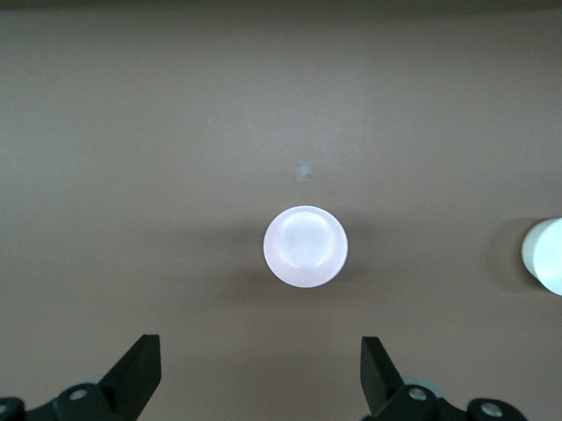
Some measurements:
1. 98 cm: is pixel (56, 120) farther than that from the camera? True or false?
False.
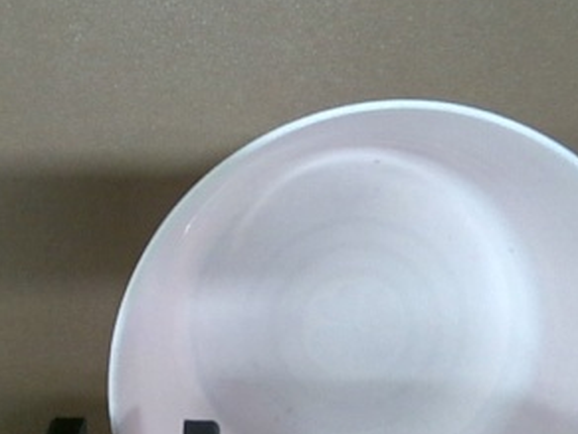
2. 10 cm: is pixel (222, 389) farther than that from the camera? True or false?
True.
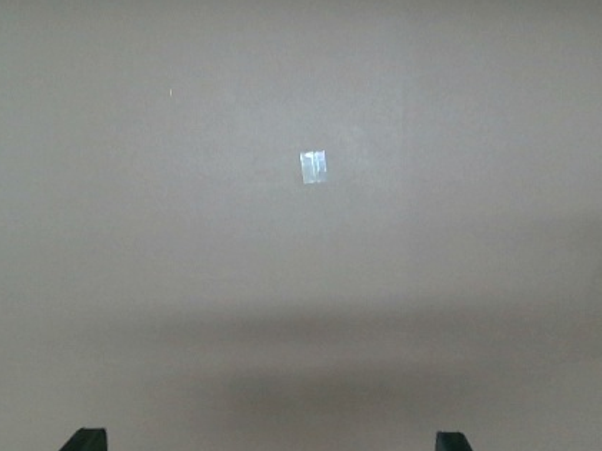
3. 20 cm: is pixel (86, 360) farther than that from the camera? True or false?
True.
